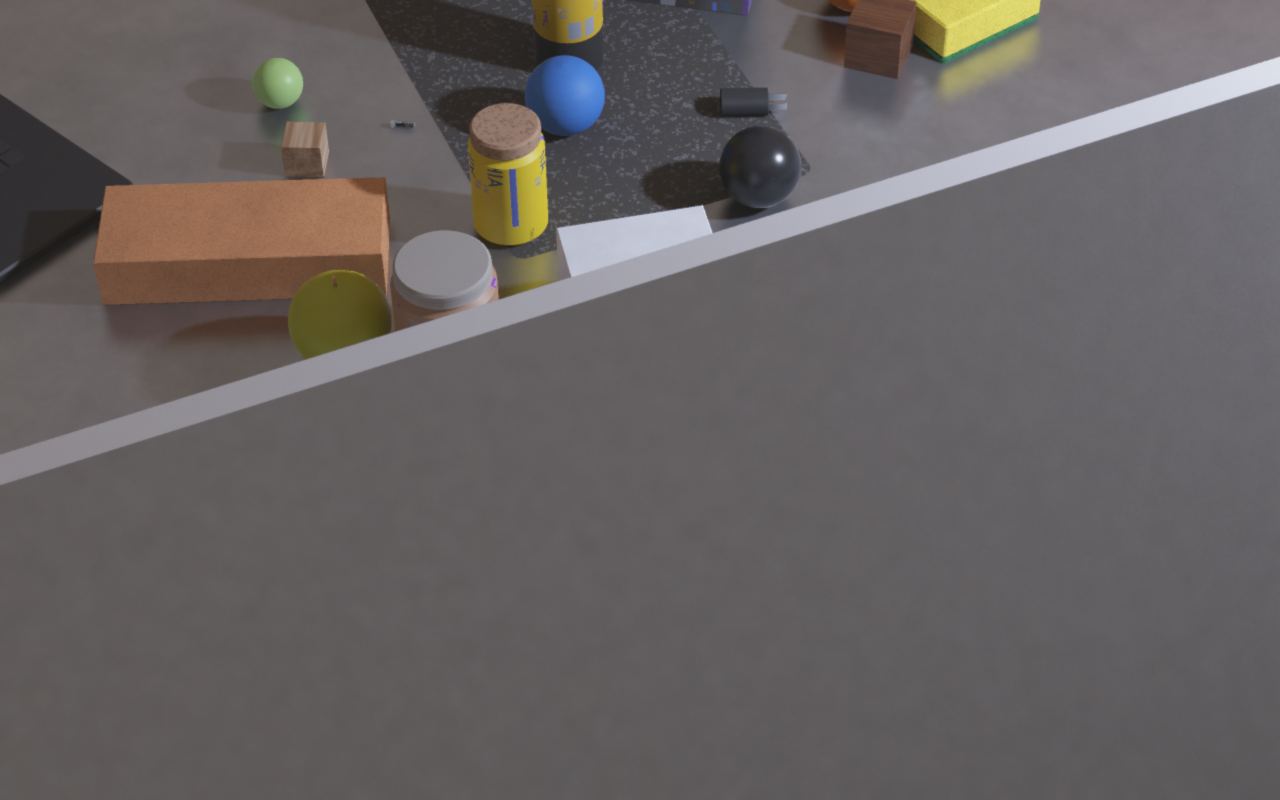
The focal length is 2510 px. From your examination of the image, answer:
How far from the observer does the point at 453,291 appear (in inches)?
71.99

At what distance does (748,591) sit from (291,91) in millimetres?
756

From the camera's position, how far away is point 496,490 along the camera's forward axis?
4.622 ft

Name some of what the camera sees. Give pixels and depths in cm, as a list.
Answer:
- block [880, 36]: 213.9 cm
- box [238, 238]: 196.5 cm

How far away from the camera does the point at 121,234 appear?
6.462 ft

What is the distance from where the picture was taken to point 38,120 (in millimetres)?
2118

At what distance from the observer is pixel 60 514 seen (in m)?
1.279

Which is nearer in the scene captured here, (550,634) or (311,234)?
(550,634)

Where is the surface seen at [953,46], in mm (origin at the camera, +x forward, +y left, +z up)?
(2170, -271, 305)

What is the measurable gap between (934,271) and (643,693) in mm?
352

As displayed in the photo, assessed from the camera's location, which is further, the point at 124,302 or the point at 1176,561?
the point at 124,302

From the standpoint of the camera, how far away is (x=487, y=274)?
1.843 meters

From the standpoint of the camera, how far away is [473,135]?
1.957m

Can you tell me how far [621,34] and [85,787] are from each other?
0.992 meters

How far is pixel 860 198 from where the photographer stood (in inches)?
54.61

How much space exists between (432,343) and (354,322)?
0.579m

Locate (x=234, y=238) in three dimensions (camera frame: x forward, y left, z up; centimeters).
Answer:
(196.5, 31.7, 12.6)

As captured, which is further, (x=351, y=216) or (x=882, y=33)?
(x=882, y=33)
